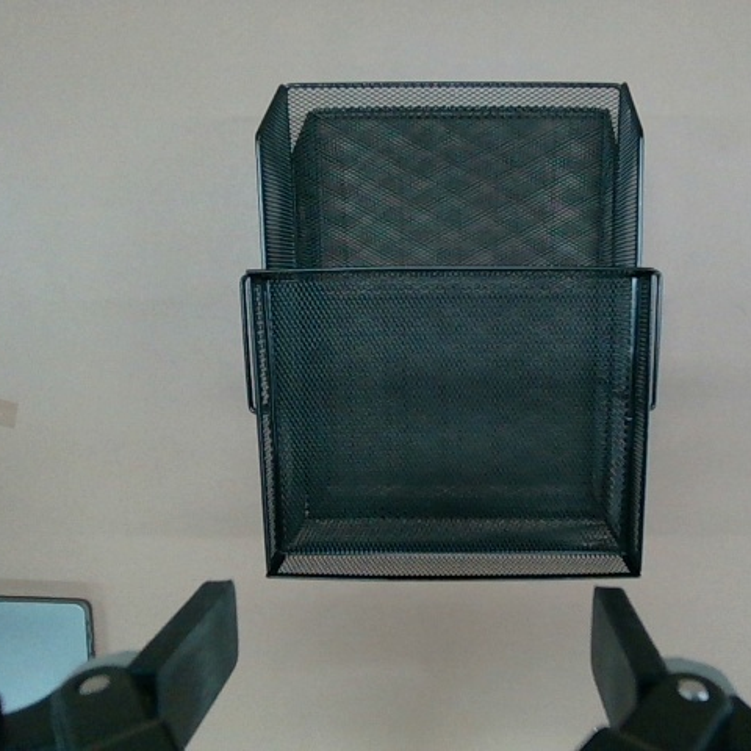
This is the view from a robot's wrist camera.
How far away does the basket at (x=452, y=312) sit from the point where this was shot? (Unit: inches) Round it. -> 20in.
